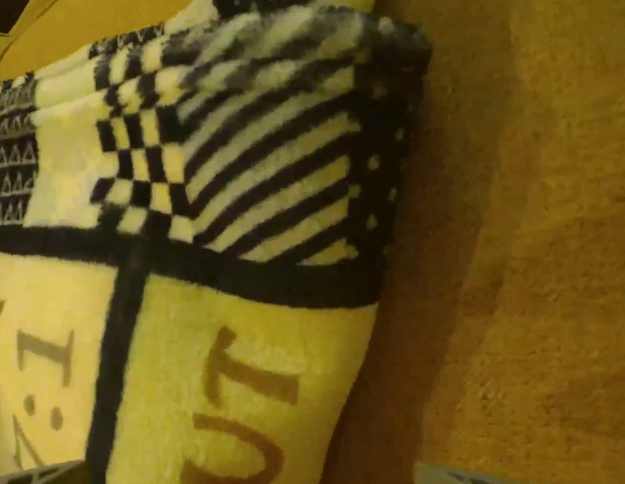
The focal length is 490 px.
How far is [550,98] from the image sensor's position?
13.9cm

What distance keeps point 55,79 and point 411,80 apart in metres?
0.132

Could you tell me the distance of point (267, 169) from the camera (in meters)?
0.127

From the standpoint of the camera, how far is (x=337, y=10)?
0.123m

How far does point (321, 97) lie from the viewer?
12.3 centimetres

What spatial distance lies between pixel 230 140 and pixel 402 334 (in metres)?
0.080

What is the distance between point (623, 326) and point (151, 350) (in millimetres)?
124

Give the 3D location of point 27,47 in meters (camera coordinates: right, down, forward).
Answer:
(-0.230, -0.167, 0.386)

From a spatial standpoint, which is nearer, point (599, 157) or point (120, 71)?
point (599, 157)

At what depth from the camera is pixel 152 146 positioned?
0.477 feet

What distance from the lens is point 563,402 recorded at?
0.416ft

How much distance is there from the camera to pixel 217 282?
13.2 cm

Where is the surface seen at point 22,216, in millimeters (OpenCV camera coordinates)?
(-115, -13, 185)

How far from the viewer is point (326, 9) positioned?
12.3 centimetres

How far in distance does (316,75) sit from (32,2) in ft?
2.083

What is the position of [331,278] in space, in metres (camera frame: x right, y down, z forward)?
(0.005, 0.009, 0.129)

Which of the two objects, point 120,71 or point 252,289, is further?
point 120,71

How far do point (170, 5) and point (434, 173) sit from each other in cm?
18.4

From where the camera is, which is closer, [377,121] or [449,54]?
[377,121]

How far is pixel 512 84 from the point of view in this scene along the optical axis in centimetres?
14.6
